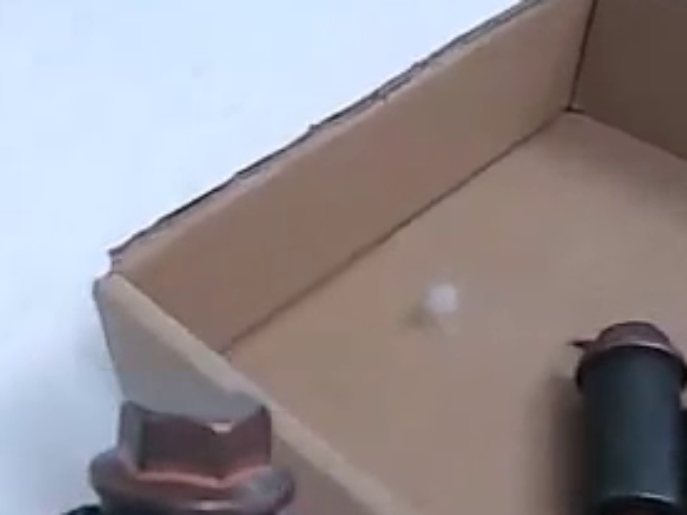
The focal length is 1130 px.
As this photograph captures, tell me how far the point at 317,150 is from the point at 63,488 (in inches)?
3.56

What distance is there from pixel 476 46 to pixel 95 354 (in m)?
0.113

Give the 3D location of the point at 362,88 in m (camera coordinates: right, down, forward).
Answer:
(0.005, -0.048, 0.335)

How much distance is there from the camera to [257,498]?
112mm

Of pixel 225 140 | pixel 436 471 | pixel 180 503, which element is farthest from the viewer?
pixel 225 140

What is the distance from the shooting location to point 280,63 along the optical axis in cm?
34.6

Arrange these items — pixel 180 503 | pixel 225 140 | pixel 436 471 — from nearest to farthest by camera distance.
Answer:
pixel 180 503
pixel 436 471
pixel 225 140

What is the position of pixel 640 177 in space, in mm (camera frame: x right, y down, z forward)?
(72, -19, 297)

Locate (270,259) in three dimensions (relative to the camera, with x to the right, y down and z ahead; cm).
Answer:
(-1.6, 0.0, 25.0)

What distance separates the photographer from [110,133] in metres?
0.326

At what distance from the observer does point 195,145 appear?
32.0 centimetres

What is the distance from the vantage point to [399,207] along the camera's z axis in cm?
27.9

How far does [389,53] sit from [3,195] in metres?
0.122

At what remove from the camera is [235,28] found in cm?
36.1

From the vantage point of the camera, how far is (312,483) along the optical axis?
17.5 cm

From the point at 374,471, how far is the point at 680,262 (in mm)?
91

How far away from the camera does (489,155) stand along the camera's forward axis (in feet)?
0.981

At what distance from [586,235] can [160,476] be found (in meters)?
0.187

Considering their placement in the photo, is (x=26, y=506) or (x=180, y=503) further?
(x=26, y=506)

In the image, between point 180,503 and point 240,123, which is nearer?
point 180,503

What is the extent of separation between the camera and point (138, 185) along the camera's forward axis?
1.014 ft

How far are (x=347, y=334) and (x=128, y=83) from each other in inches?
5.04
